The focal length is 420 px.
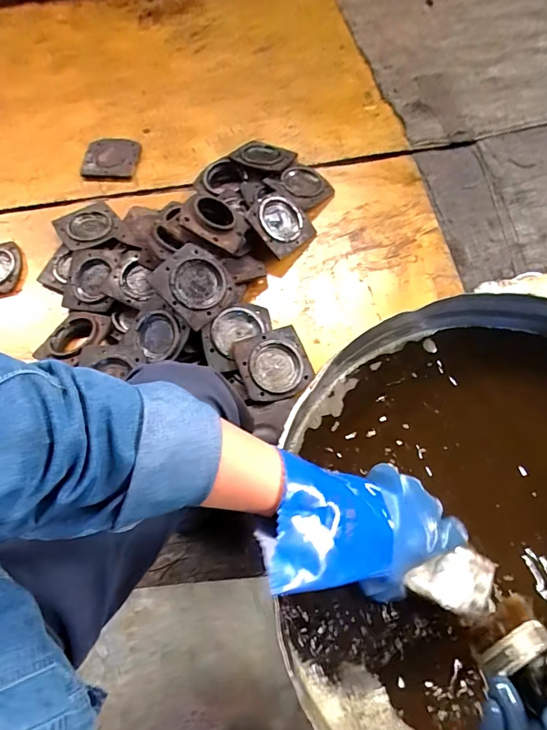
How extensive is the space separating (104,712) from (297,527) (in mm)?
610

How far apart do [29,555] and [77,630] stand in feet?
0.429

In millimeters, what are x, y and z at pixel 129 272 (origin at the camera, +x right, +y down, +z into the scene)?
(-338, -218, 988)

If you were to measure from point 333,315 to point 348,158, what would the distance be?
53.1 cm

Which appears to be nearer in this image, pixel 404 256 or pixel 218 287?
pixel 218 287

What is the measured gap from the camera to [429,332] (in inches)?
22.80

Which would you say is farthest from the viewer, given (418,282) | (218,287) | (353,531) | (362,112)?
(362,112)

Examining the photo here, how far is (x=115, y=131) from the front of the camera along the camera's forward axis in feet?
5.184

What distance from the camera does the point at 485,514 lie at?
490 mm

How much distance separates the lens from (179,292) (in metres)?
0.880

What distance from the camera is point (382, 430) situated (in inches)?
20.86

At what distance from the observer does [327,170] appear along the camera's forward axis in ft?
3.880

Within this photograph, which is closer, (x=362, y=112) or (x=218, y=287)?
(x=218, y=287)

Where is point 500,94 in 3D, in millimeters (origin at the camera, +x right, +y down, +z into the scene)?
(687, -817, 1269)

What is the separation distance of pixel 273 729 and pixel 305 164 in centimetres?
123.1

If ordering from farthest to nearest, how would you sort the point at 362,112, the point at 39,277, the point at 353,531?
1. the point at 362,112
2. the point at 39,277
3. the point at 353,531

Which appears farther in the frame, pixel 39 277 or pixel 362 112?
pixel 362 112

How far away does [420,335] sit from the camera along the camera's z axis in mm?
576

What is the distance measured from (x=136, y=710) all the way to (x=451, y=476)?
617mm

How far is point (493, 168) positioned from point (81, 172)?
122.6cm

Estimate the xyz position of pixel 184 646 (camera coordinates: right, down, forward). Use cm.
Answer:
(-14.6, 46.4, 69.4)

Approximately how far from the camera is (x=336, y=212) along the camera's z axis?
1106 mm

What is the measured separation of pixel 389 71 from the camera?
53.91 inches
